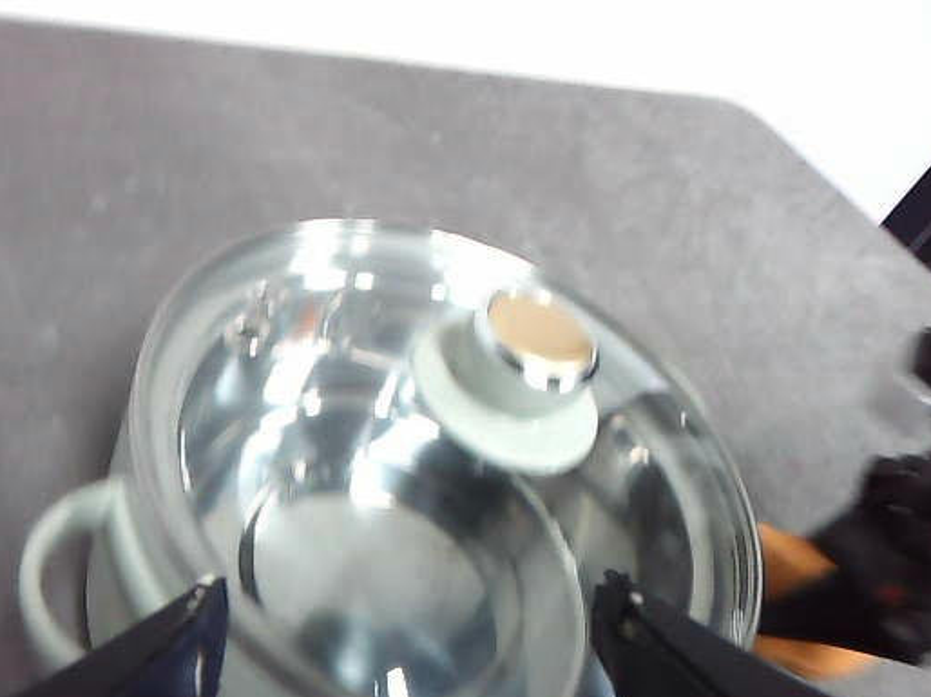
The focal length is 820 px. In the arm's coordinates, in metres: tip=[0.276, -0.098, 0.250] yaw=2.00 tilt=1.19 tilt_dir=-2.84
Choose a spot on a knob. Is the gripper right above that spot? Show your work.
Knob: at (518, 372)
Where the gripper would land: below the picture
Error right in the picture ≈ 0.047 m
Error up in the picture ≈ 0.125 m
Picture right, in the arm's axes = (cos(yaw), sin(yaw)) = (cos(2.00), sin(2.00)) = (-0.416, 0.909)
Picture up, in the arm's axes = (-sin(yaw), cos(yaw)) = (-0.909, -0.416)
Move = error right * picture right + error up * picture up = 0.047 * (-0.416, 0.909) + 0.125 * (-0.909, -0.416) = (-0.133, -0.009) m
Target = tip + move = (0.276, -0.098) + (-0.133, -0.009) = (0.143, -0.107) m
Length of the move = sqrt((-0.133)^2 + (-0.009)^2) = 0.133 m
Lined up (within 0.02 m)? 0.133 >= 0.02, so no
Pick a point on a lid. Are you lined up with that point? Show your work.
Lid: at (366, 437)
Where the gripper would land: below the picture
Error right in the picture ≈ 0.029 m
Error up in the picture ≈ 0.219 m
Picture right, in the arm's axes = (cos(yaw), sin(yaw)) = (cos(2.00), sin(2.00)) = (-0.416, 0.909)
Picture up, in the arm's axes = (-sin(yaw), cos(yaw)) = (-0.909, -0.416)
Move = error right * picture right + error up * picture up = 0.029 * (-0.416, 0.909) + 0.219 * (-0.909, -0.416) = (-0.211, -0.065) m
Target = tip + move = (0.276, -0.098) + (-0.211, -0.065) = (0.065, -0.163) m
Length of the move = sqrt((-0.211)^2 + (-0.065)^2) = 0.221 m
Lined up (within 0.02 m)? 0.221 >= 0.02, so no
